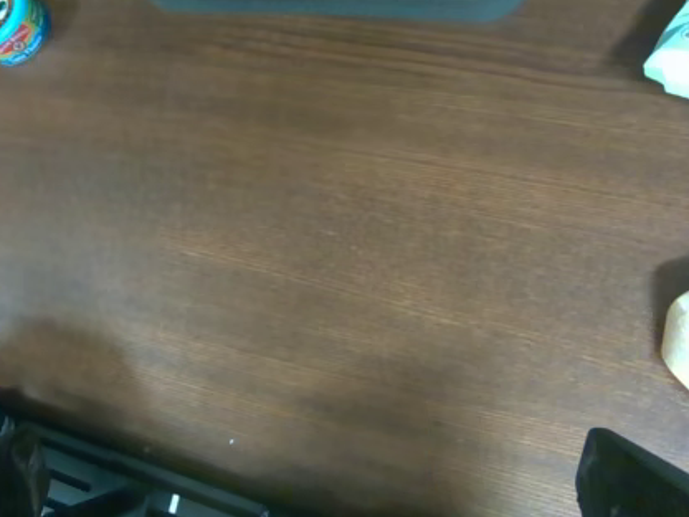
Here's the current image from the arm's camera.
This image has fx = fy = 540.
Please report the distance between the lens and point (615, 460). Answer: The depth is 8.6 cm.
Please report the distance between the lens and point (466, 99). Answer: The depth is 39.1 cm.
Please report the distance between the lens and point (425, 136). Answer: The depth is 39.2 cm.
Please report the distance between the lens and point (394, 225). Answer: The depth is 38.4 cm.
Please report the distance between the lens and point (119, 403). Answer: The depth is 40.1 cm.
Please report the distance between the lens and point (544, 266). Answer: The depth is 35.8 cm.
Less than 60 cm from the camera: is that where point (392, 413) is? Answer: yes
